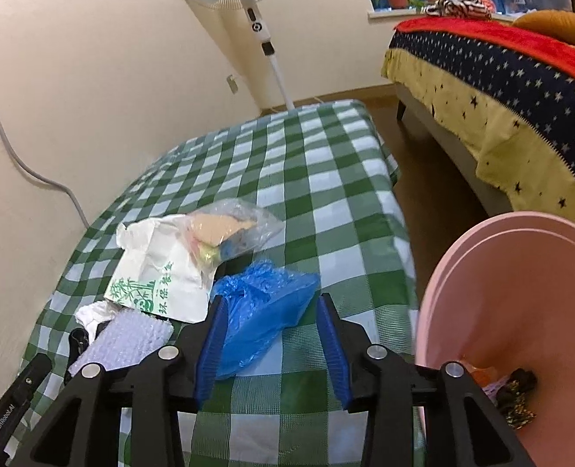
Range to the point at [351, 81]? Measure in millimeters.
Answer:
approximately 1279 millimeters
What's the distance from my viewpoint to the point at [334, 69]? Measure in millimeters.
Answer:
approximately 1236 millimeters
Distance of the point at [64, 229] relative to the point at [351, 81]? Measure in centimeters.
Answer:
approximately 145.2 centimeters
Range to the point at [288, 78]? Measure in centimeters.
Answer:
approximately 128.4 centimeters
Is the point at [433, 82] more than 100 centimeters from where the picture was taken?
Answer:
no
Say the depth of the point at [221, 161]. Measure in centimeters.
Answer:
approximately 42.4 centimeters
